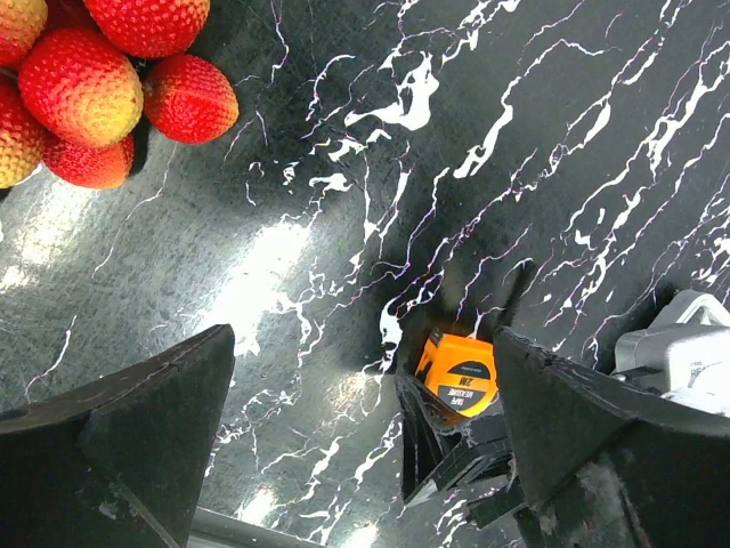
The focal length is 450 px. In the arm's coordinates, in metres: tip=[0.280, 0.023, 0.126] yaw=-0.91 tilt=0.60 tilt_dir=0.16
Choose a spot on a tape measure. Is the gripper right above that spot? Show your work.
Tape measure: at (457, 370)
Spot straight below the gripper: (298, 244)
Offset right in the picture ≈ 0.099 m
Offset up in the picture ≈ -0.089 m
Picture right, in the arm's axes = (cos(yaw), sin(yaw)) = (cos(-0.91), sin(-0.91)) = (0.614, -0.790)
Picture up, in the arm's axes = (-sin(yaw), cos(yaw)) = (0.790, 0.614)
Move = offset right · picture right + offset up · picture up = 0.099 · (0.614, -0.790) + (-0.089) · (0.790, 0.614) = (-0.010, -0.133) m
Target = tip + move = (0.280, 0.023) + (-0.010, -0.133) = (0.270, -0.110) m
Length of the move = √((-0.010)² + (-0.133)²) = 0.133 m
Lined up (within 0.02 m)? 0.133 ≥ 0.02, so no
